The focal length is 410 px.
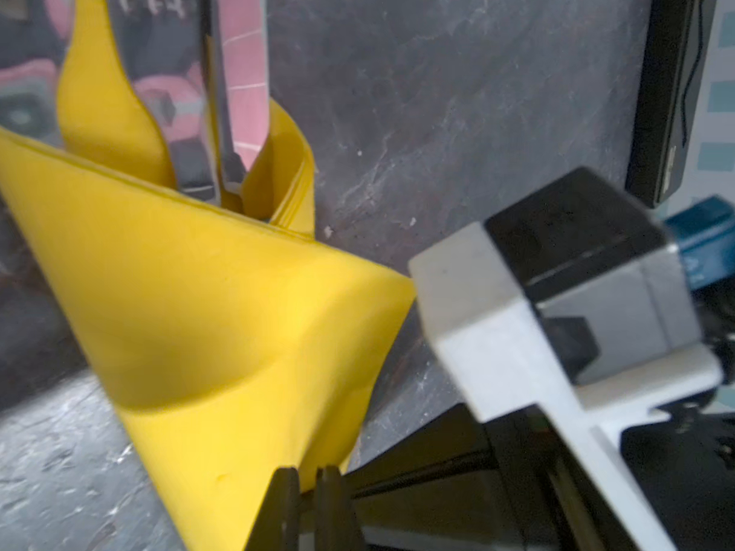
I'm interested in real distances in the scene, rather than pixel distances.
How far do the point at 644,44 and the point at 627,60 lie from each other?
3.9cm

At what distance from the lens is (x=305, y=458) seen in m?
0.146

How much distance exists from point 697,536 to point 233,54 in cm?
17.7

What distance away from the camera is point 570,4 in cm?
26.4

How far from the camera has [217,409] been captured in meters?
0.111

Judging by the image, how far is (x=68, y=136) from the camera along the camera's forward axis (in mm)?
86

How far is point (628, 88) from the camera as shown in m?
0.371

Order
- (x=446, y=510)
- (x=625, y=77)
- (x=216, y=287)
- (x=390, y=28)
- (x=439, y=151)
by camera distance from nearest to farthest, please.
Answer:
(x=216, y=287), (x=446, y=510), (x=390, y=28), (x=439, y=151), (x=625, y=77)

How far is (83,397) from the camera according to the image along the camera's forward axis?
103mm

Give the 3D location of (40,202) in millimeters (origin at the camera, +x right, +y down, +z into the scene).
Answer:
(-69, -14, 76)

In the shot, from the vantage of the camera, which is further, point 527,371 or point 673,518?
point 673,518

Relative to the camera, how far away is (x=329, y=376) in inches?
5.60

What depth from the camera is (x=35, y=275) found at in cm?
8.9

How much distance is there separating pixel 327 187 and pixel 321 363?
0.061m

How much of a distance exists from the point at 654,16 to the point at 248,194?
16.09 inches

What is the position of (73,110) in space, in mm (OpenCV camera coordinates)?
(-70, -37, 86)

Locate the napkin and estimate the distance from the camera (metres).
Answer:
(195, 319), 0.100 metres

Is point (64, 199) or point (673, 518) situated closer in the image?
point (64, 199)
